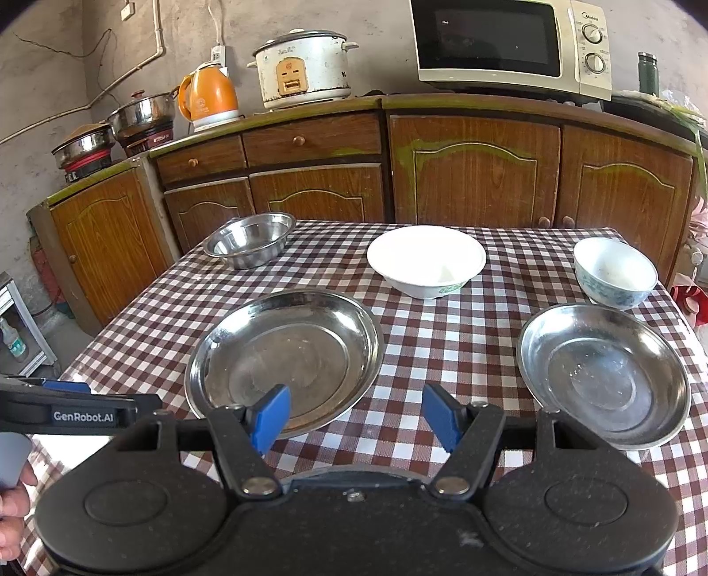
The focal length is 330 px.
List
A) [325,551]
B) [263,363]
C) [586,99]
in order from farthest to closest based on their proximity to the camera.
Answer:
[586,99] > [263,363] > [325,551]

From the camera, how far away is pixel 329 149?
72.3 centimetres

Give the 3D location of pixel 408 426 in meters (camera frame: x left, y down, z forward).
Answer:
(-0.047, 0.102, 0.274)

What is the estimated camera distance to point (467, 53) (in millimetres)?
537

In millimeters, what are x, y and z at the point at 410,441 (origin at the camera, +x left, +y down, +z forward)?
(-47, 111, 260)

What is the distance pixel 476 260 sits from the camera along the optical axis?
40.1cm

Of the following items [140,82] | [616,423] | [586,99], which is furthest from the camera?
[140,82]

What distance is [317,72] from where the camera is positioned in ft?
2.360

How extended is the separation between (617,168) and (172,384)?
0.898 meters

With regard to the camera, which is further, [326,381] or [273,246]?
[273,246]

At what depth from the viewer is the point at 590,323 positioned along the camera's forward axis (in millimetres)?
328

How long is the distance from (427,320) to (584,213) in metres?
0.526

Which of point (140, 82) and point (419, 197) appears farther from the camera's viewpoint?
point (140, 82)

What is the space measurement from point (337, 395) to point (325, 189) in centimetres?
61.7

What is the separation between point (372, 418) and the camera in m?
0.286

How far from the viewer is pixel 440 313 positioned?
397mm

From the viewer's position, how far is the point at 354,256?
0.534 m

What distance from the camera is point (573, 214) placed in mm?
598

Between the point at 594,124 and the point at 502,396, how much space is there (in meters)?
0.616

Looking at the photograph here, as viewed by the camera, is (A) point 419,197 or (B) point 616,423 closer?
(B) point 616,423

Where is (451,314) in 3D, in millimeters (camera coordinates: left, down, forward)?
(-118, 5, 393)

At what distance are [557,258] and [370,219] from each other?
1.544ft

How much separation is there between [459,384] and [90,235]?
4.043 ft
